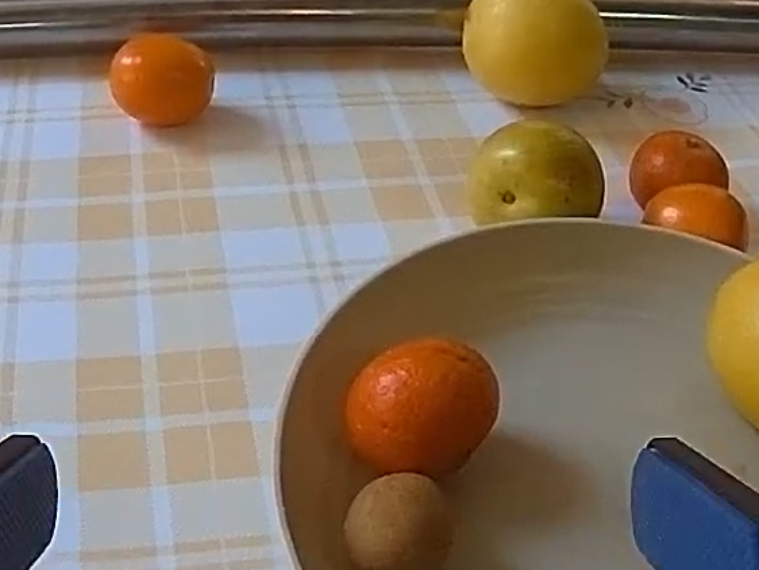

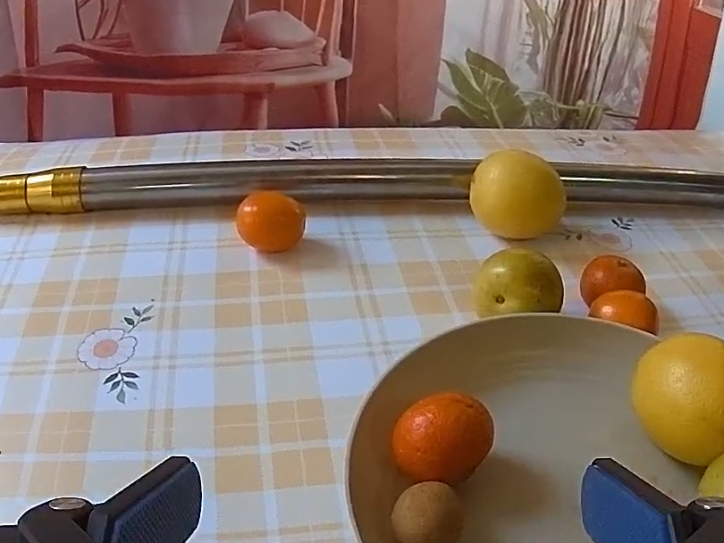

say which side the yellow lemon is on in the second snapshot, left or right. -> right
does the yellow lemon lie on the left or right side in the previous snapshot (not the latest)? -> right
